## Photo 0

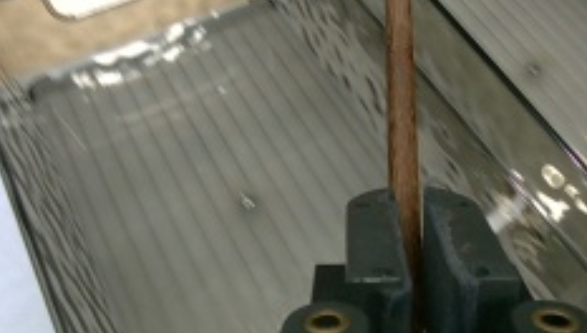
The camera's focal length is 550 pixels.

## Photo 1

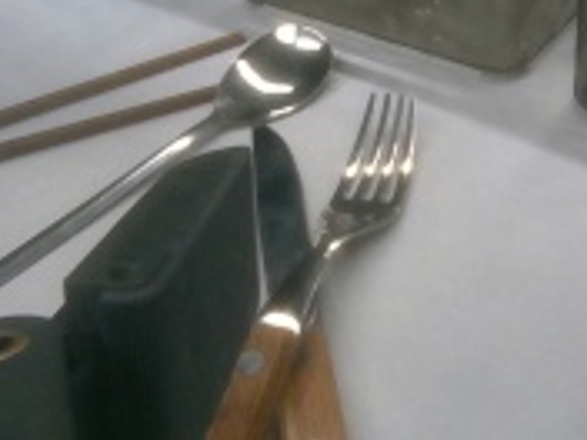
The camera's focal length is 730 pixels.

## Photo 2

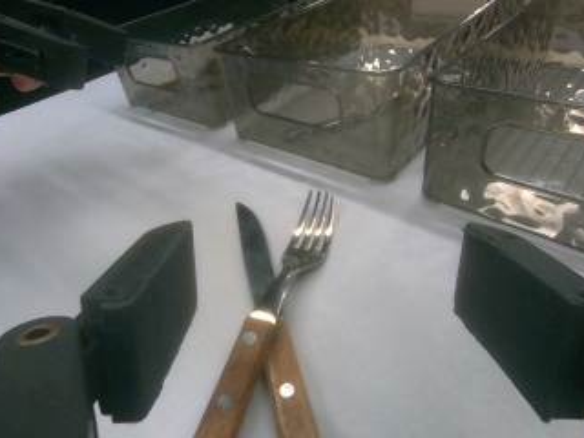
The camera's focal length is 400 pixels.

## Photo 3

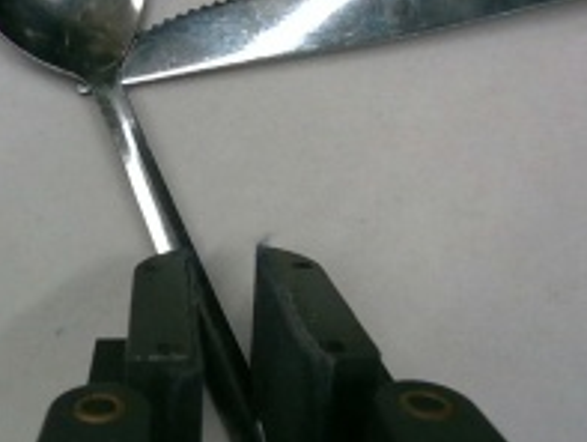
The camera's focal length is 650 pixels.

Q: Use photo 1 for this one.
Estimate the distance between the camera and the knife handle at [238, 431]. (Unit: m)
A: 0.163 m.
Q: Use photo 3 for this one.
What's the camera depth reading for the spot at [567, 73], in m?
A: 0.132 m.
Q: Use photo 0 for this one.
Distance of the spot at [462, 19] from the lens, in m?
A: 0.331 m.
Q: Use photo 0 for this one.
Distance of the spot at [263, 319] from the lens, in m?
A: 0.242 m.
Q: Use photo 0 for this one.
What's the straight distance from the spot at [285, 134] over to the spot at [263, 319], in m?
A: 0.099 m.
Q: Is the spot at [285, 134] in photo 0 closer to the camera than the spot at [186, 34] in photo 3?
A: No.
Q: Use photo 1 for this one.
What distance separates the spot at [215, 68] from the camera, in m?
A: 0.309 m.
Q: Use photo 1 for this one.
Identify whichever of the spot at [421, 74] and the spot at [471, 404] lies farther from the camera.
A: The spot at [421, 74].
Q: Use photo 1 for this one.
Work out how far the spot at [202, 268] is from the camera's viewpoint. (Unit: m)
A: 0.080 m.
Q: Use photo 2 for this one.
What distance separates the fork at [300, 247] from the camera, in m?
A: 0.231 m.
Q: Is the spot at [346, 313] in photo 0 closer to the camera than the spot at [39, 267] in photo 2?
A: Yes.
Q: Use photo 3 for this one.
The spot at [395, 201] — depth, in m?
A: 0.121 m.
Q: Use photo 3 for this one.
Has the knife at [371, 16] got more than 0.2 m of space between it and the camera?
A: No.
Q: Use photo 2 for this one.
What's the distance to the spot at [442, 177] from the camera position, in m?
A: 0.234 m.
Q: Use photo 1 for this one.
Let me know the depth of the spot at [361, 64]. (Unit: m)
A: 0.290 m.
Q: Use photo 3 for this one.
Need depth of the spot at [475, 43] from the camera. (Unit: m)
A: 0.131 m.
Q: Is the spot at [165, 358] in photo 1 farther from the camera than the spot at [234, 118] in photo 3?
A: No.
